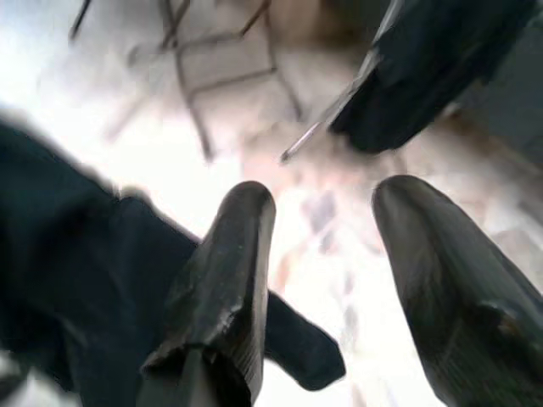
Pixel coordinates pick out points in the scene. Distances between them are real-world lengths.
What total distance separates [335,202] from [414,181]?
3.374 ft

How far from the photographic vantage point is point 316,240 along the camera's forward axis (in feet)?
3.361

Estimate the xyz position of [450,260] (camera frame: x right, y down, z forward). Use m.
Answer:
(0.032, 0.011, 0.062)

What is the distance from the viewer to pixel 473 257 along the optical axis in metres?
0.061

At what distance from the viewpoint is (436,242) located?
68 mm

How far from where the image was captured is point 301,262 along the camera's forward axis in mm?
977

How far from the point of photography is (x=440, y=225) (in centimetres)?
6.8

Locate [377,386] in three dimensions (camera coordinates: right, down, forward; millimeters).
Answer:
(262, 474, 854)

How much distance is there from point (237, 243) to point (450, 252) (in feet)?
0.130

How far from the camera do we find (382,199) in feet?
0.318

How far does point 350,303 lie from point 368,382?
198mm

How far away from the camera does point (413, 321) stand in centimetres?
7.1

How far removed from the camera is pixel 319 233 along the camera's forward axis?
103.9 cm

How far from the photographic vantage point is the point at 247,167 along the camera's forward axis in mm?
1113

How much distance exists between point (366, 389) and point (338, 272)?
30.1 centimetres

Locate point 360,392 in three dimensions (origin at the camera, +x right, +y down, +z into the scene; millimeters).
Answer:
(216, 481, 839)

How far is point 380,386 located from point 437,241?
0.947 metres
